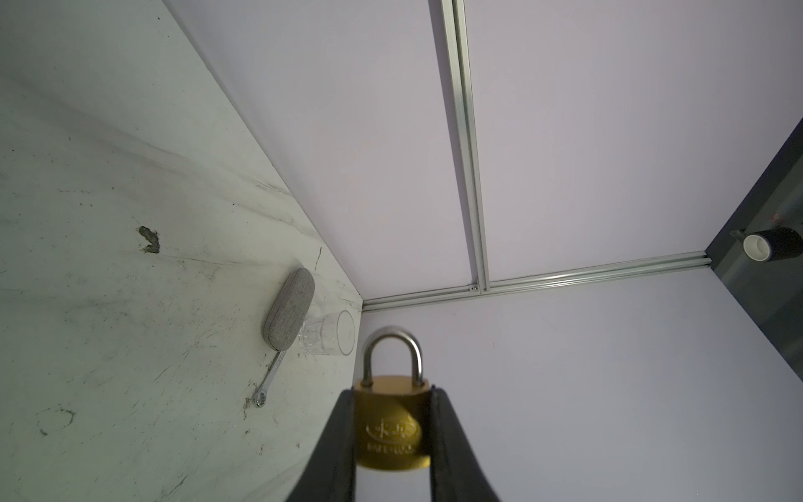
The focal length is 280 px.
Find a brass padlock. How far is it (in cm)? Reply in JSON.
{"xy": [391, 398], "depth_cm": 7.6}
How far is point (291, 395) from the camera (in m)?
0.519
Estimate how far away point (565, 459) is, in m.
0.600
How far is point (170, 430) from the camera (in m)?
0.317
